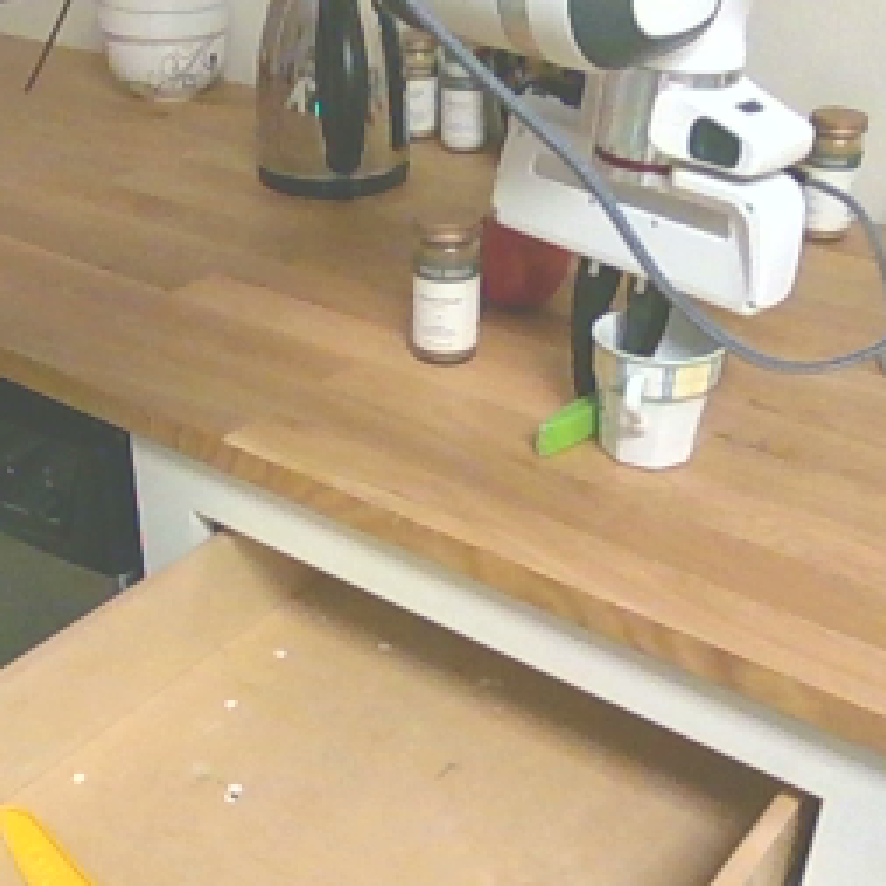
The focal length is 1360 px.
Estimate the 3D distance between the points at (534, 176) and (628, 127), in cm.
9.7
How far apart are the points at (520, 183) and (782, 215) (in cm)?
17.5
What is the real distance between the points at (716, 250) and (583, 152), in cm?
10.4
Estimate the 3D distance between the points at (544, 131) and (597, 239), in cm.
7.3
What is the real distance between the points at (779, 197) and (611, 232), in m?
0.11
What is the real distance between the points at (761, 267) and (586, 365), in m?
0.15
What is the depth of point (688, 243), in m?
0.77
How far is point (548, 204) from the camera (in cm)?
83.7
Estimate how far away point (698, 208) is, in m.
0.76
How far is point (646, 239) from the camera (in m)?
0.79
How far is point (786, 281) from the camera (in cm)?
75.7
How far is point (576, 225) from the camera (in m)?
0.83
